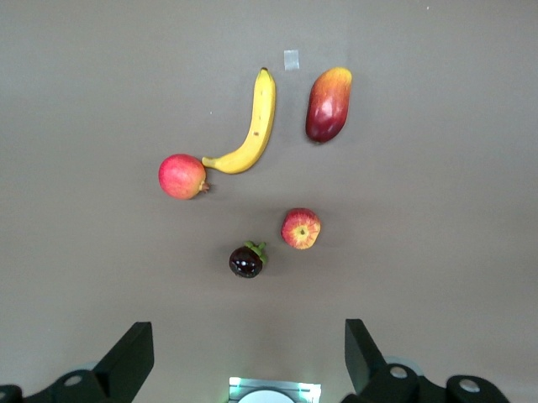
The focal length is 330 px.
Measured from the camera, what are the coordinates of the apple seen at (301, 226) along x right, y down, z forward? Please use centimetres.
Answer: (4.9, 3.5, 54.4)
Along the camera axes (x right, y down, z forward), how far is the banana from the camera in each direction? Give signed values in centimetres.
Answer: (-5.4, -7.7, 55.3)
